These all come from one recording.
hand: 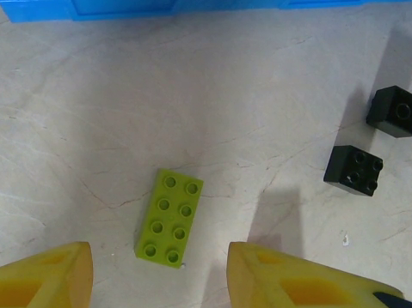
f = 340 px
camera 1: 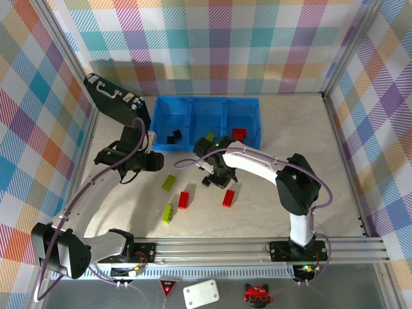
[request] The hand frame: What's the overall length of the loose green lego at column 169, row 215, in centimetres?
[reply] roughly 6.2 cm
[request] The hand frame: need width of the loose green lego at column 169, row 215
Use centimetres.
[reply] roughly 3.3 cm
